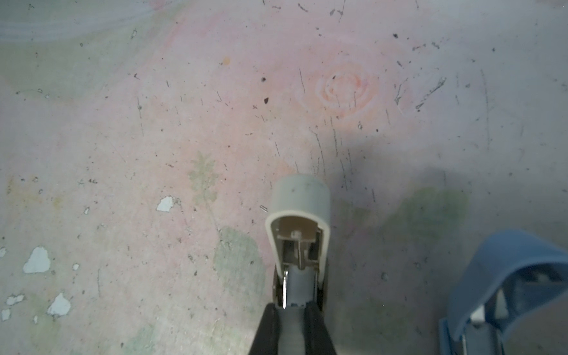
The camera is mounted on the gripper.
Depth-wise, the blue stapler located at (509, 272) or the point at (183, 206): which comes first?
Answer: the blue stapler located at (509, 272)
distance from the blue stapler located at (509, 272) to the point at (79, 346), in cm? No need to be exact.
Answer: 23 cm
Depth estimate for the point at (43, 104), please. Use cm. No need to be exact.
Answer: 18 cm
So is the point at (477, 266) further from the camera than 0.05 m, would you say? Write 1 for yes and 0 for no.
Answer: 1
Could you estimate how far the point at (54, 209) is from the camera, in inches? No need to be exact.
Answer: 6 in
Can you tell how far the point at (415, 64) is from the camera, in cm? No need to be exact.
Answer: 15 cm
